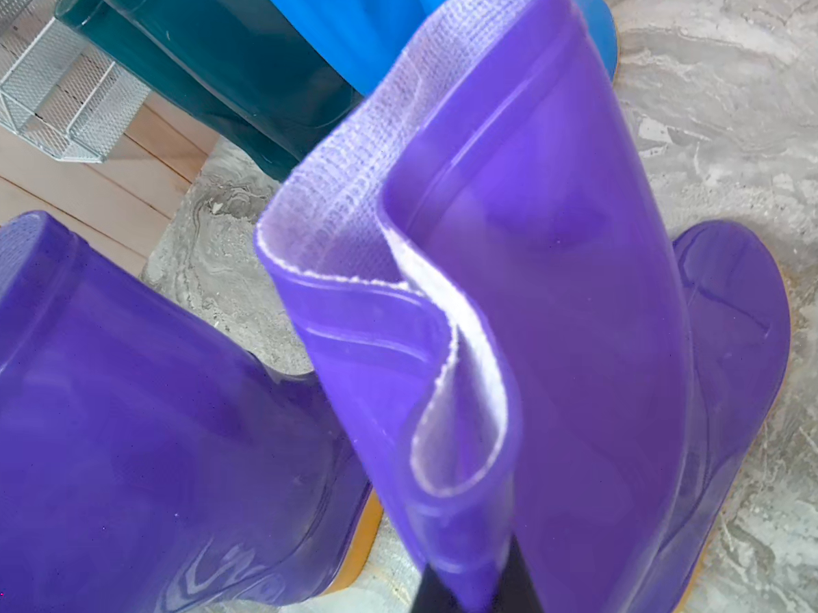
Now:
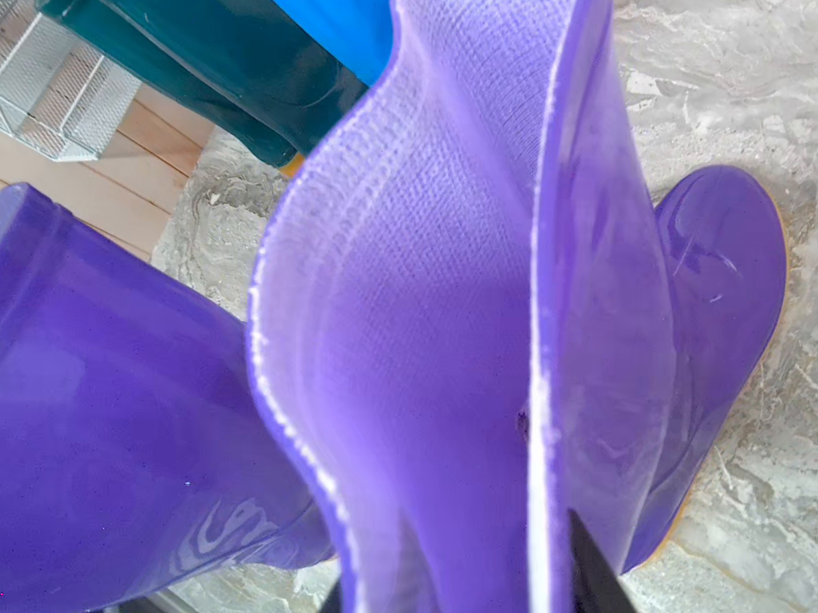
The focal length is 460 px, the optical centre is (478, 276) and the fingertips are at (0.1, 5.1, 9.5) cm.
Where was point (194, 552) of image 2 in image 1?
[182, 592]
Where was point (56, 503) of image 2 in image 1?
[51, 540]
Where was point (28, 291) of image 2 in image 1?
[43, 319]
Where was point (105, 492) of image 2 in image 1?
[101, 528]
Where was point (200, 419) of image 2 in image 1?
[199, 451]
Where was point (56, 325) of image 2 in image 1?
[66, 356]
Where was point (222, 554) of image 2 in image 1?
[209, 593]
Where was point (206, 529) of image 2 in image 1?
[195, 568]
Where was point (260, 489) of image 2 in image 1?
[253, 525]
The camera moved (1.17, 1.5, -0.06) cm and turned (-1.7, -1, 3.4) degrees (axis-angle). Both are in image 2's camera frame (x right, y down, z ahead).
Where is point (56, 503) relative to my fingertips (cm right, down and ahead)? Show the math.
Same point in image 1: (51, 540)
Lens distortion: small
Without the rotation = (51, 540) rotated by (1.7, 1, -3.4) degrees = (88, 542)
Parallax in y = 542 - 503 = 39 px
Pixels from centre = 542 - 276 = 266 px
Depth = (focal length · move down - pixels from centre · move ahead) / parallax = (460 · 1.5 - 266 · (-0.06)) / 39 = (690 - (-15.96)) / 39 = 705.96 / 39 = 18.1 cm
Right of the camera ≈ -16.6 cm
Down from the camera ≈ 8.4 cm
Offset = (right, down, depth) - fingertips = (-16.6, 8.4, 18.1) - (0.1, 5.1, 9.5) = (-16.7, 3.3, 8.6) cm
If I closed now, would that point be between the fingertips? no
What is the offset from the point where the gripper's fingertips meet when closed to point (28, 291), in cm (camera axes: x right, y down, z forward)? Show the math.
Same point in image 1: (43, 319)
Lens distortion: small
Without the rotation = (43, 319) rotated by (1.7, 1, -3.4) degrees = (62, 330)
Parallax in y = 330 - 291 = 39 px
Pixels from centre = 330 - 276 = 54 px
Depth = (focal length · move down - pixels from centre · move ahead) / parallax = (460 · 1.5 - 54 · (-0.06)) / 39 = (690 - (-3.24)) / 39 = 693.24 / 39 = 17.8 cm
Right of the camera = (x - centre x) · depth / focal length = (28 - 478) · 17.8 / 460 = -17.4 cm
Down from the camera = (y - centre y) · depth / focal length = (291 - 276) · 17.8 / 460 = 0.6 cm
Offset = (right, down, depth) - fingertips = (-17.4, 0.6, 17.8) - (0.1, 5.1, 9.5) = (-17.5, -4.5, 8.3) cm
If I closed now, would that point be between the fingertips? no
